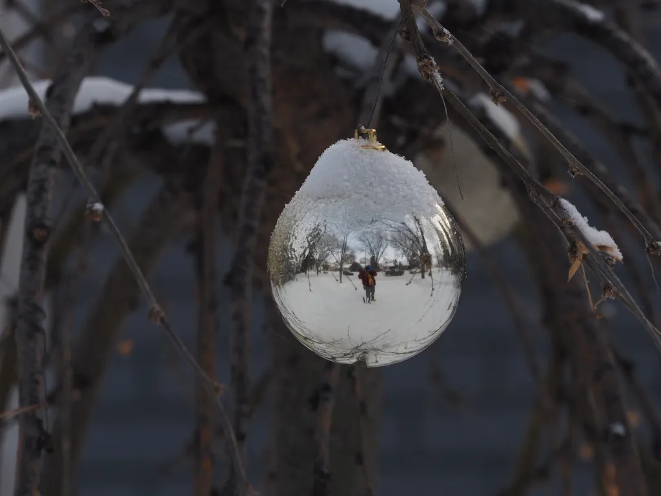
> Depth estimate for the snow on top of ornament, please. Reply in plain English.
It's roughly 45.0 centimeters from the lens.
